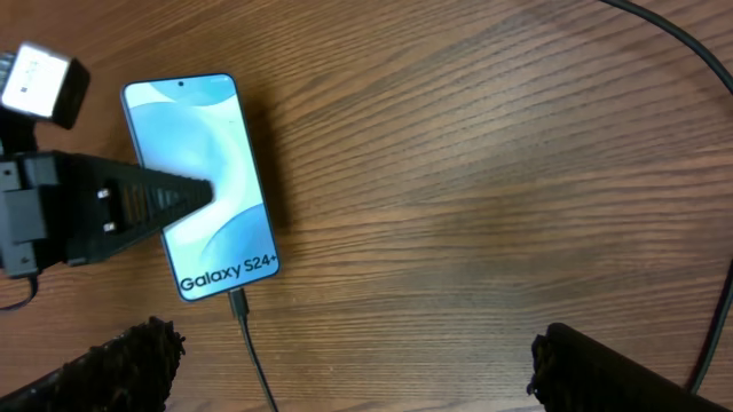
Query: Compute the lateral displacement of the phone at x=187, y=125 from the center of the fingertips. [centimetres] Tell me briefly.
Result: 12.4 centimetres left, more or less.
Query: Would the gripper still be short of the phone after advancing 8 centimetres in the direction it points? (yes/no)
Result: Yes
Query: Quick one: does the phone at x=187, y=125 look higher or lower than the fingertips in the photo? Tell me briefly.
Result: The phone at x=187, y=125 is higher in the photo.
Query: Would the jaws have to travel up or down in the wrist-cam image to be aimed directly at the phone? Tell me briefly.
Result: Nudge it up.
